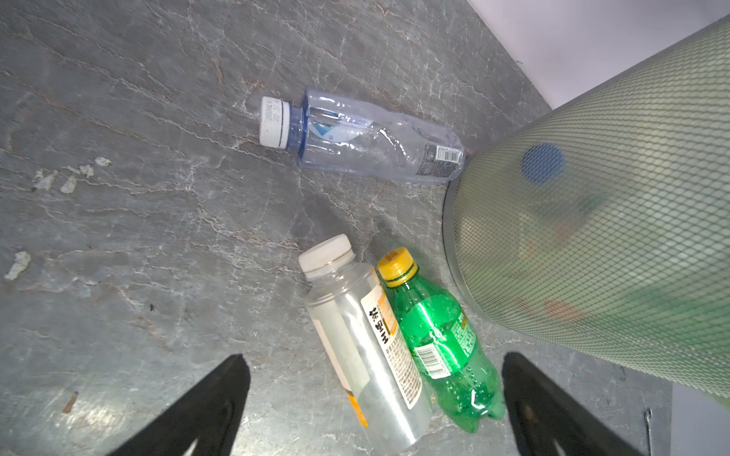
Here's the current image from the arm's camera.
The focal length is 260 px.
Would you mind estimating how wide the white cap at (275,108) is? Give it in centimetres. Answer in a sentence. The estimated width of the white cap at (275,108) is 1.9 cm.
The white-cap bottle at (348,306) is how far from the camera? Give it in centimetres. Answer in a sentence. The distance between the camera and the white-cap bottle at (348,306) comes out to 17.3 cm.
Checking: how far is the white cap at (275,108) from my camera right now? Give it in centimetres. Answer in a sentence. Looking through the camera, the white cap at (275,108) is about 17.8 cm away.
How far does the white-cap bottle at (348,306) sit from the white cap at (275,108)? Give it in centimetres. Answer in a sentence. The white cap at (275,108) and the white-cap bottle at (348,306) are 13.7 cm apart.
